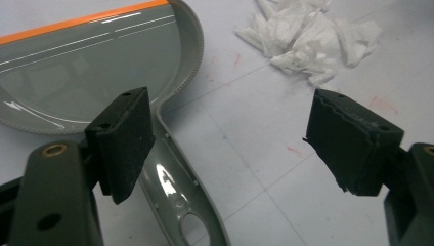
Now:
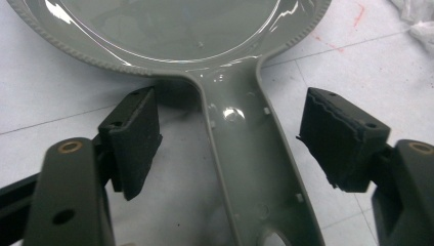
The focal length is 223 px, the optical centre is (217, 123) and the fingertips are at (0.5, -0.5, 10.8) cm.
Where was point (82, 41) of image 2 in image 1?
[31, 120]
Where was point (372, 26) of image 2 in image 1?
[246, 65]
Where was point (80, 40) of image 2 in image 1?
[29, 119]
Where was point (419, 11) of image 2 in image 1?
[272, 50]
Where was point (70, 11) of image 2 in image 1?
[21, 104]
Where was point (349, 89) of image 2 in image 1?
[240, 109]
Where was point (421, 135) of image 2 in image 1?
[293, 127]
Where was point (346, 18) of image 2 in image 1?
[228, 64]
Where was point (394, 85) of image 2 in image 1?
[269, 99]
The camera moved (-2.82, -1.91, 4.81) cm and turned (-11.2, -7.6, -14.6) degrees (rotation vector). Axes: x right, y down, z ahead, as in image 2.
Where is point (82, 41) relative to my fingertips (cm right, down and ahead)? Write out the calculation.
Same point in image 1: (31, 120)
Lens distortion: small
Without the rotation = (31, 120) rotated by (11.2, 7.6, 14.6) degrees = (82, 37)
Shift in y = 37 − 41 = -4 px, too small to triangulate
Depth by eye ≈ 11.3 cm
Right of the camera = (x − centre x) × depth / focal length = (82 − 217) × 11.3 / 223 = -6.8 cm
Down from the camera = (y − centre y) × depth / focal length = (41 − 123) × 11.3 / 223 = -4.2 cm
From the fingertips = (right, down, depth) − fingertips = (-6.8, -4.2, 11.3) − (0.5, -0.5, 10.8) = (-7.3, -3.7, 0.5) cm
Between the fingers? no
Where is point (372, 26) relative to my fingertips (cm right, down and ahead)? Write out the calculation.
Same point in image 1: (246, 65)
Lens distortion: small
Without the rotation = (246, 65) rotated by (11.2, 7.6, 14.6) degrees = (301, 27)
Shift in x = 301 − 372 = -71 px
Pixels from centre = 301 − 217 = 84 px
Depth = (focal length × move right − pixels from centre × move ahead) / shift = (223 × (-2.82) − 84 × 4.81) / (-71) = (-628.86 − 404.04) / (-71) = -1032.9 / (-71) = 14.5 cm
Right of the camera ≈ 10.2 cm
Down from the camera ≈ -6.4 cm
From the fingertips = (right, down, depth) − fingertips = (10.2, -6.4, 14.5) − (0.5, -0.5, 10.8) = (9.7, -5.9, 3.7) cm
Between the fingers? no
